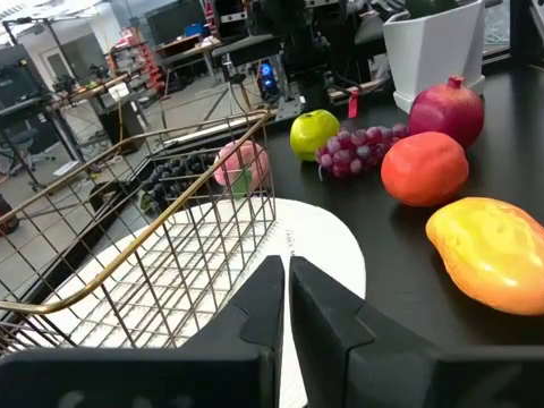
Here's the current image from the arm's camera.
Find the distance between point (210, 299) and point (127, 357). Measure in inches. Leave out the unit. 10.6
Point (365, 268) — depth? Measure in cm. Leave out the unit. 27.2
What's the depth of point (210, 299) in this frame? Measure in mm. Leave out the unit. 294
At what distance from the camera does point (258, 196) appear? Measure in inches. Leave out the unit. 15.9
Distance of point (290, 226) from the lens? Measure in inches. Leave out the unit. 13.3
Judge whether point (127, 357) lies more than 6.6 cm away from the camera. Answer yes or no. No
